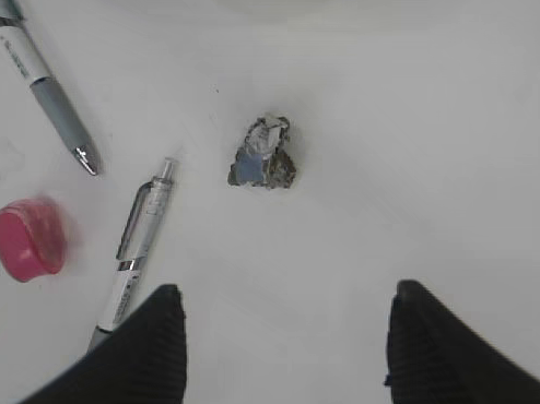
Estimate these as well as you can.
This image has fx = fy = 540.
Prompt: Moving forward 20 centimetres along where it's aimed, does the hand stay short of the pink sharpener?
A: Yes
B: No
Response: B: No

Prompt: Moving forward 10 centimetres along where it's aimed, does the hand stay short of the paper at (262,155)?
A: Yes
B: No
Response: A: Yes

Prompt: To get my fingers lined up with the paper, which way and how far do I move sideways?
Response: Left by 0.8 centimetres.

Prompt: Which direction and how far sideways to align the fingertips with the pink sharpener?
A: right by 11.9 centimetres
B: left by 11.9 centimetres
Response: B: left by 11.9 centimetres

